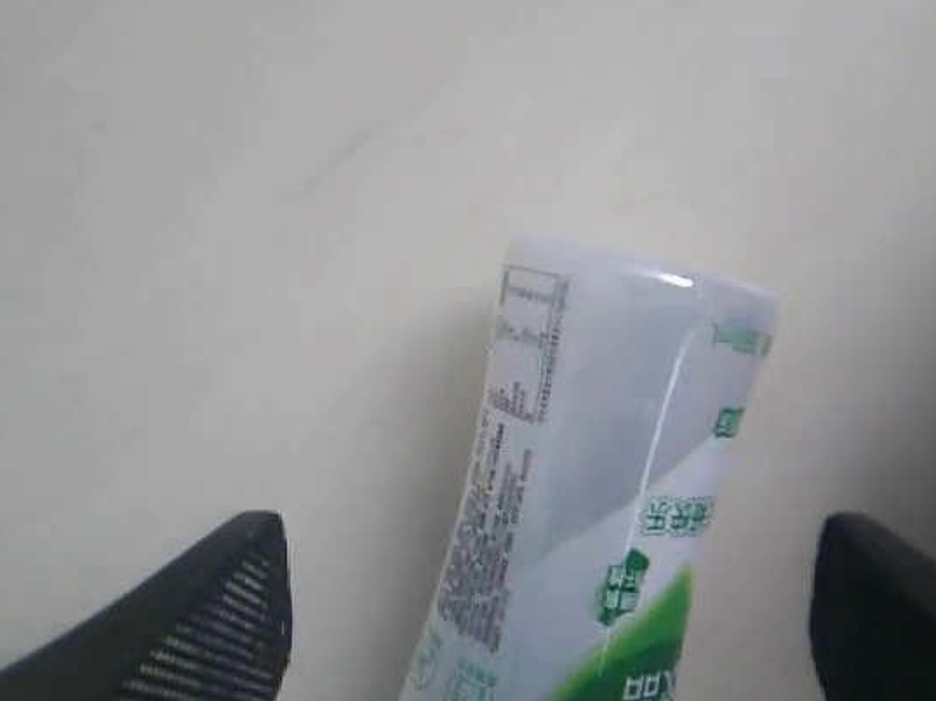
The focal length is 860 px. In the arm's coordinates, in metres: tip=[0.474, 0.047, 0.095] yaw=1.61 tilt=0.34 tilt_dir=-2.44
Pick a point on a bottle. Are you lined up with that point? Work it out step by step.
Bottle: pixel (587, 477)
Where the gripper would land: (607, 482)
Error right in the image: about -0.005 m
Error up in the image: about 0.000 m
Image right, in the arm's axes = (cos(yaw), sin(yaw)) = (cos(1.61), sin(1.61)) = (-0.039, 0.999)
Image up, in the arm's axes = (-sin(yaw), cos(yaw)) = (-0.999, -0.039)
Move = error right * image right + error up * image up = -0.005 * (-0.039, 0.999) + 0.000 * (-0.999, -0.039) = (0.000, -0.005) m
New position = tip + move = (0.474, 0.047) + (0.000, -0.005) = (0.474, 0.042) m
Distance to move = sqrt(0.000^2 + (-0.005)^2) = 0.005 m
Lined up (within 0.02 m)? 0.005 < 0.02, so yes
